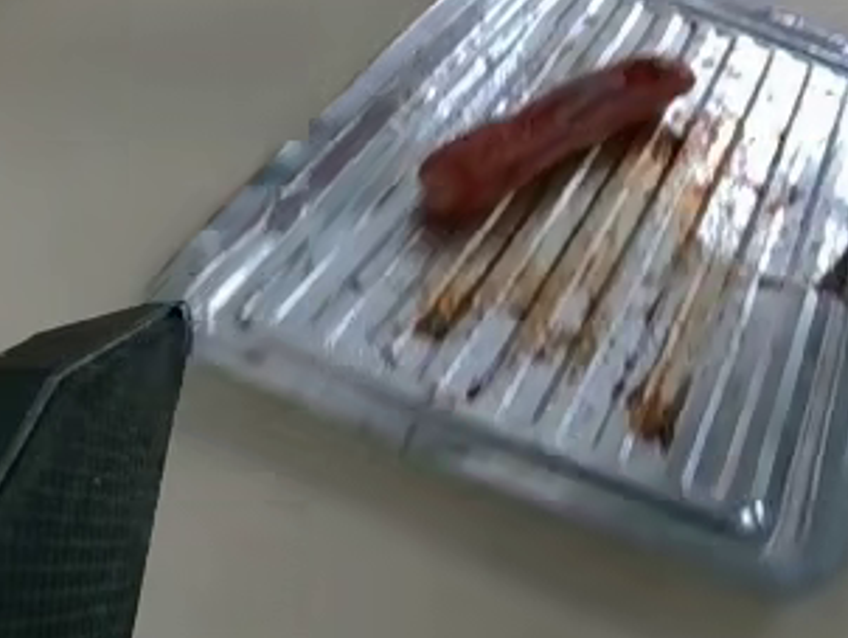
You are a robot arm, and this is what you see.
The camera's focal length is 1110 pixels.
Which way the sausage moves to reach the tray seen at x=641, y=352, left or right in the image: right.
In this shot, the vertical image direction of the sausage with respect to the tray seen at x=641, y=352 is up.
